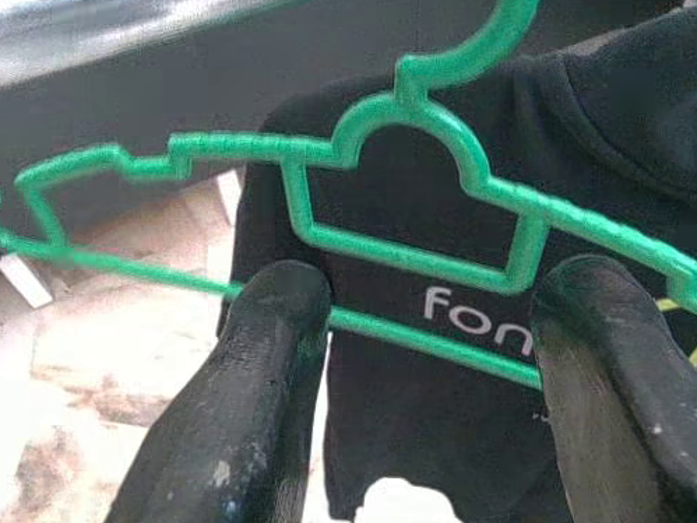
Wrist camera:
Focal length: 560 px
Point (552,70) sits 8 inches from the camera.
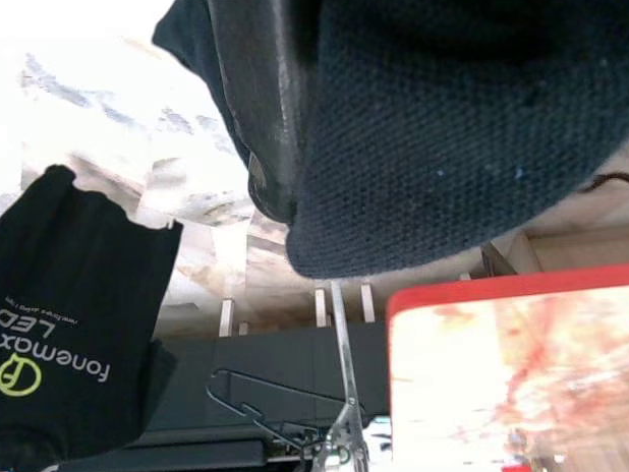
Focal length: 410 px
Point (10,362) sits 29 inches from the camera.
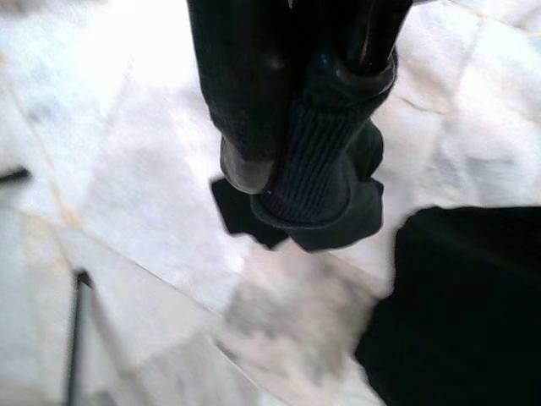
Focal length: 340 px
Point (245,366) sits 28 inches from the camera.
